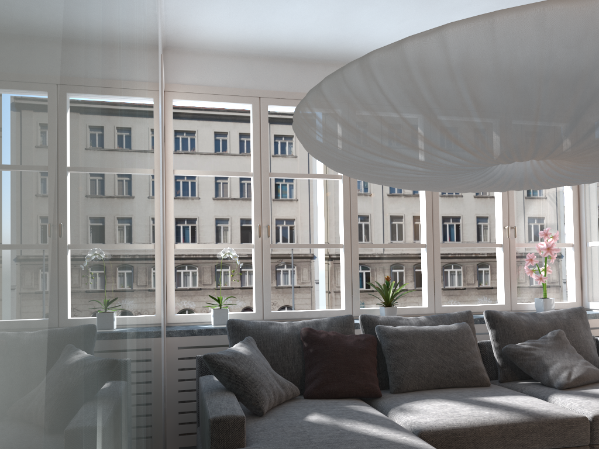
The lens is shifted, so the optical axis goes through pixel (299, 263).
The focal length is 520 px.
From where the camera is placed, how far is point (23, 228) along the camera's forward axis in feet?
0.90

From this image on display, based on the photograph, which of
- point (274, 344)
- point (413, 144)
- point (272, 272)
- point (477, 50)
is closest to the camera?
point (477, 50)

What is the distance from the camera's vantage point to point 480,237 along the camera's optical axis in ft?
166

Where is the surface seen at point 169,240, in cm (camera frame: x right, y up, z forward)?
(-92, 16, 365)

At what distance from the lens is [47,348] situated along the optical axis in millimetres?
326

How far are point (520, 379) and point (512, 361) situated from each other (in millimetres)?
127

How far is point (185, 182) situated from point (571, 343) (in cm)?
5915

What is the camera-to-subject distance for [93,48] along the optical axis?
526 millimetres

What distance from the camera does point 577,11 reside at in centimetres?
95

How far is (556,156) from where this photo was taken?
140 cm

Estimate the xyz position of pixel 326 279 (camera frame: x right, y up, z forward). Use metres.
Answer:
(2.89, -1.74, 55.05)

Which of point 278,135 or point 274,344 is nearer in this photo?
point 274,344

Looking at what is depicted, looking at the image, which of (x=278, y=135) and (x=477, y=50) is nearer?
(x=477, y=50)

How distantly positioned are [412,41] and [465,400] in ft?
7.35

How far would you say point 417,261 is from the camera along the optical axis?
52467 mm

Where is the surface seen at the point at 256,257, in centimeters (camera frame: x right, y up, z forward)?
(-31, 4, 379)

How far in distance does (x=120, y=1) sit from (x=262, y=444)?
5.95 feet

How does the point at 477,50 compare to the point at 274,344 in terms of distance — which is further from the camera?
the point at 274,344

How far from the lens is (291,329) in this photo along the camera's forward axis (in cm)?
321

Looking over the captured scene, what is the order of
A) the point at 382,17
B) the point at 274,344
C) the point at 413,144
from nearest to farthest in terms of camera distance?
1. the point at 413,144
2. the point at 274,344
3. the point at 382,17

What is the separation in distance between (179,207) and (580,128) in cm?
6083

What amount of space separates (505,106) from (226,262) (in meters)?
58.8

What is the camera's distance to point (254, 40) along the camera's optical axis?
11.8ft
